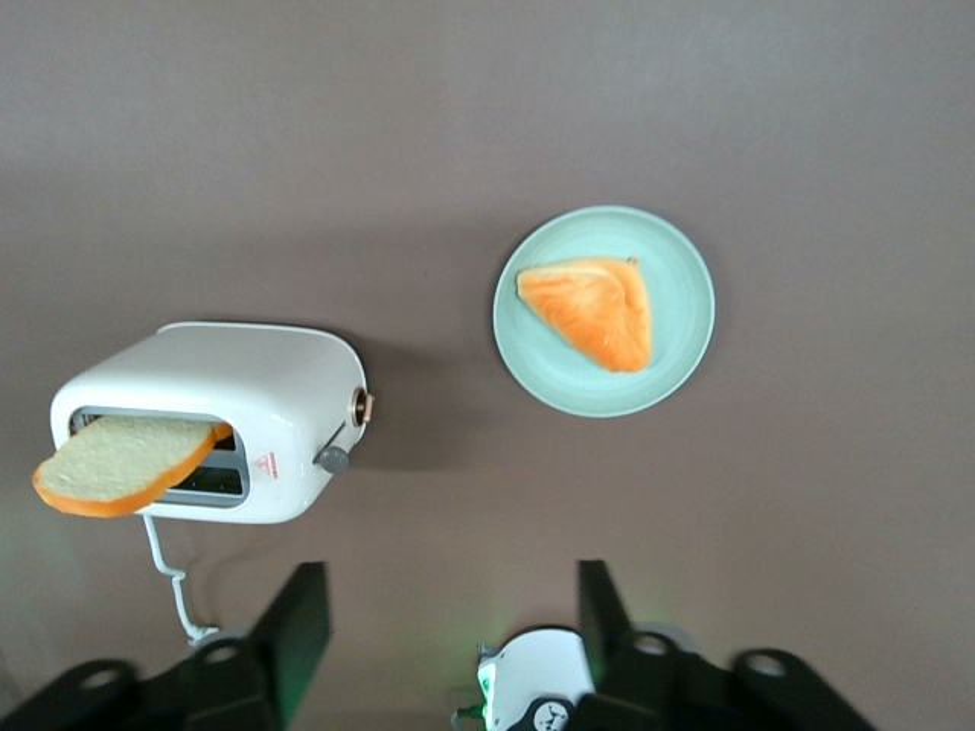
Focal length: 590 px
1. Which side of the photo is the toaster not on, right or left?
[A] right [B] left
A
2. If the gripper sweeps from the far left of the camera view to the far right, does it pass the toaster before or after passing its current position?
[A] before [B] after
A
